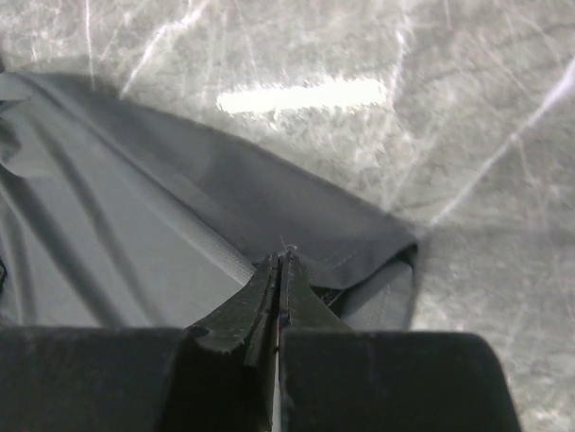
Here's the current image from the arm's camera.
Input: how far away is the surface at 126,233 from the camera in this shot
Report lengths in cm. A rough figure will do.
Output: 29
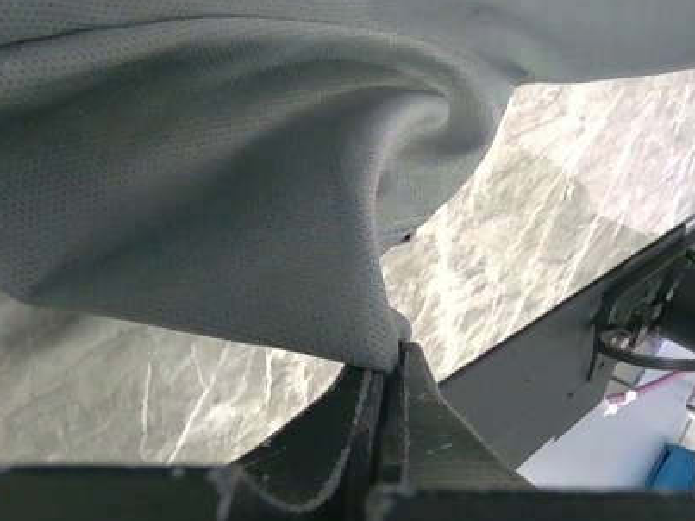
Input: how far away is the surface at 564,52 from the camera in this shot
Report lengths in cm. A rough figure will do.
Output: 25
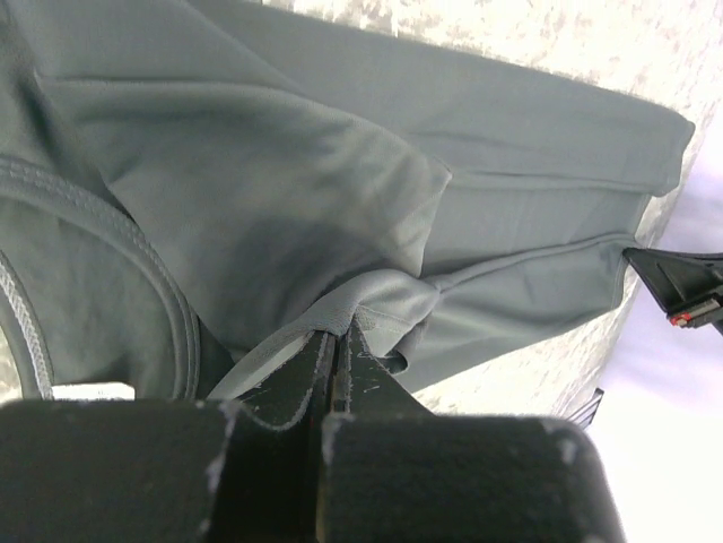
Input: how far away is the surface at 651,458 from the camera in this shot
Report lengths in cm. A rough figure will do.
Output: 72
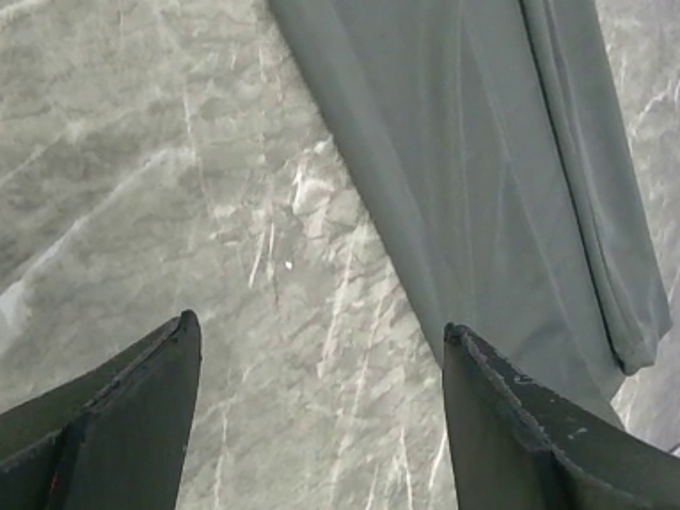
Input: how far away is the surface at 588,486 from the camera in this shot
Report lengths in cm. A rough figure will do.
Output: 7
